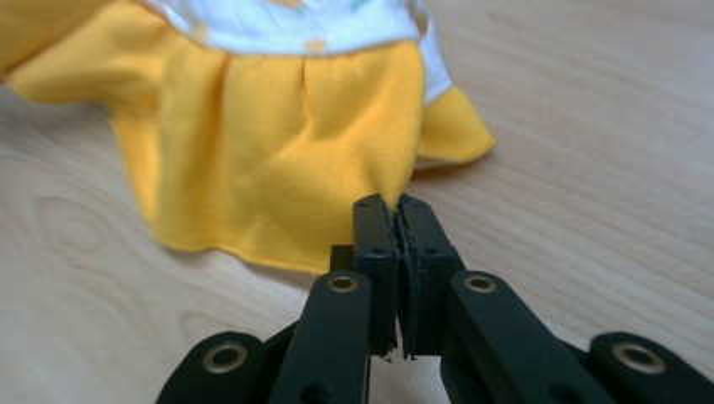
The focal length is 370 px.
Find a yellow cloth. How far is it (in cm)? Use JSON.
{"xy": [263, 138], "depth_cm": 12.8}
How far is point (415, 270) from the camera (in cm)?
7.7
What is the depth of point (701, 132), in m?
0.157
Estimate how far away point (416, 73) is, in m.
0.123
